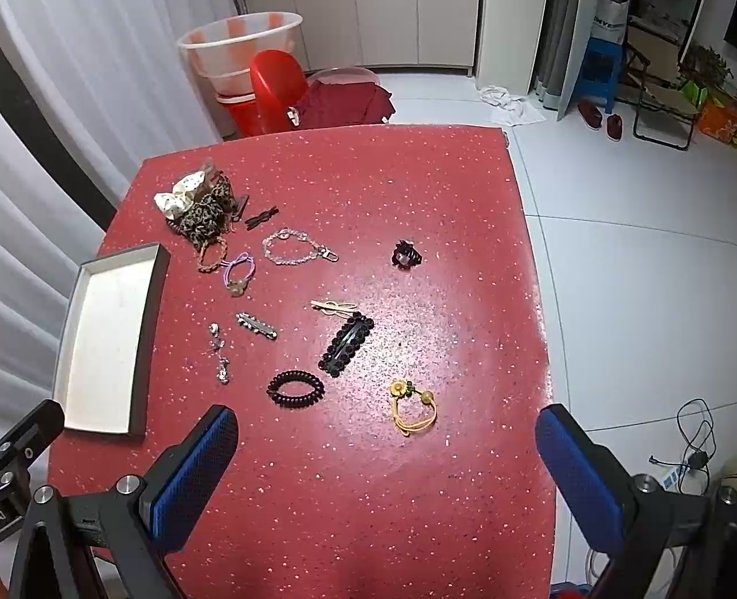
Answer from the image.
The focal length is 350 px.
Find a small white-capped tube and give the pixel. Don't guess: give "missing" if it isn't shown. missing
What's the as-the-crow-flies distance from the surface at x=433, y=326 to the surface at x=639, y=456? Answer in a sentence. The segment joining the surface at x=433, y=326 and the surface at x=639, y=456 has a length of 89.7 centimetres.
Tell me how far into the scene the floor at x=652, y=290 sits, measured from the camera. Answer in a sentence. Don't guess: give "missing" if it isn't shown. Looking through the camera, the floor at x=652, y=290 is about 95.0 centimetres away.
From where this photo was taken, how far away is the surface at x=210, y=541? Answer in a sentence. From the viewpoint of this photo, the surface at x=210, y=541 is 31.1 centimetres away.
